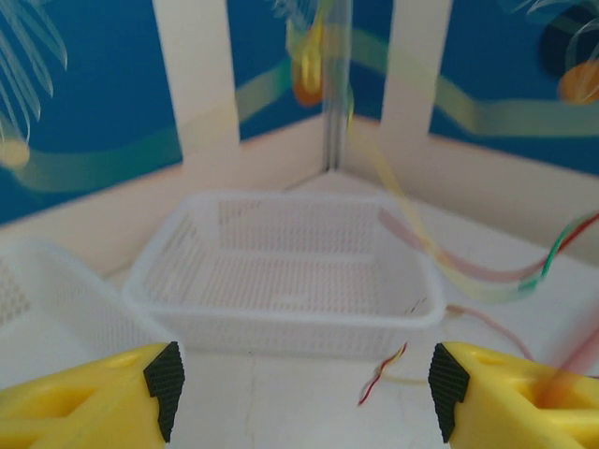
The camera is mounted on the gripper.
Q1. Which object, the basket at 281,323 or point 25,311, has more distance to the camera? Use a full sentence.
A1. Between the basket at 281,323 and point 25,311, the greater distance from the camera belongs to point 25,311.

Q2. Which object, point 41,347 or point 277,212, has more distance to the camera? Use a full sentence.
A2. Between point 41,347 and point 277,212, the greater distance from the camera belongs to point 277,212.

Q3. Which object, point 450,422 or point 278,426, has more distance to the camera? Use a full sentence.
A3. Between point 450,422 and point 278,426, the greater distance from the camera belongs to point 278,426.

